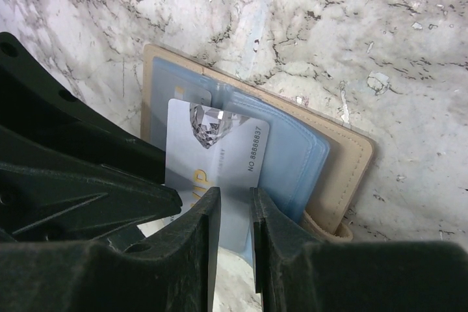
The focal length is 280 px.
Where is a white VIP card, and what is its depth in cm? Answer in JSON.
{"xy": [217, 138], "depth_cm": 14.5}
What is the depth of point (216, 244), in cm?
12.7
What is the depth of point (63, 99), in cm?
15.2
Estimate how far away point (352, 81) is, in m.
0.112
